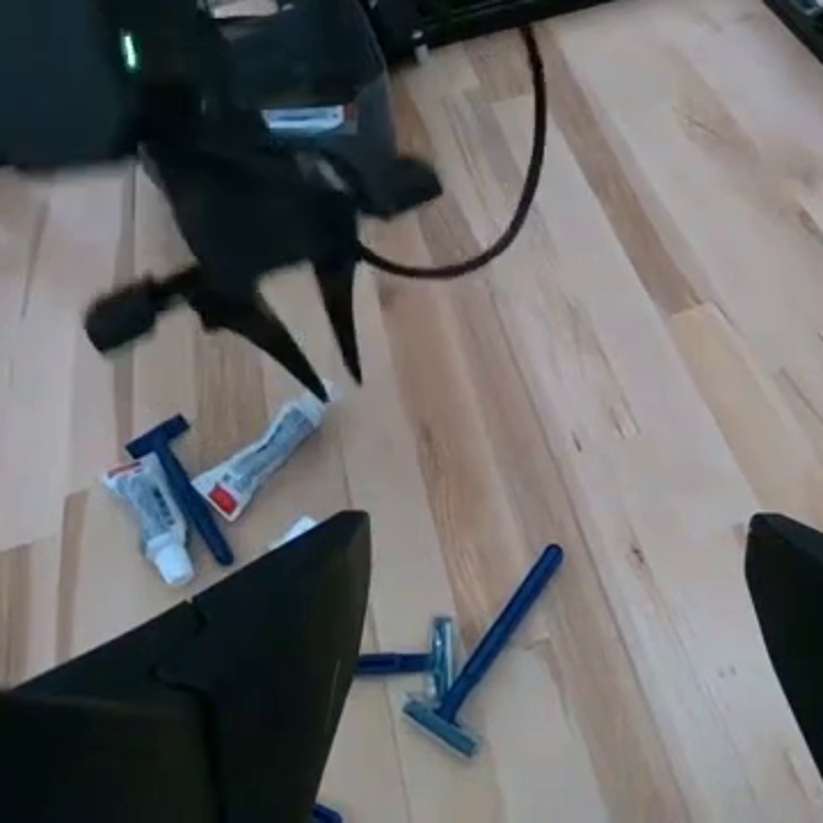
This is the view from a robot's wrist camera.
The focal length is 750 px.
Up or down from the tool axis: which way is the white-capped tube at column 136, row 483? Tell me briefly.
Go down.
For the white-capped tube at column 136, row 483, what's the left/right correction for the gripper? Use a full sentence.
Relative to the jaws, the side-to-side position of the white-capped tube at column 136, row 483 is 227 mm left.
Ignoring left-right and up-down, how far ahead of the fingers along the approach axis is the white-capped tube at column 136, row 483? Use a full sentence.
The fingertips would come level with the white-capped tube at column 136, row 483 after a forward move of 311 mm.
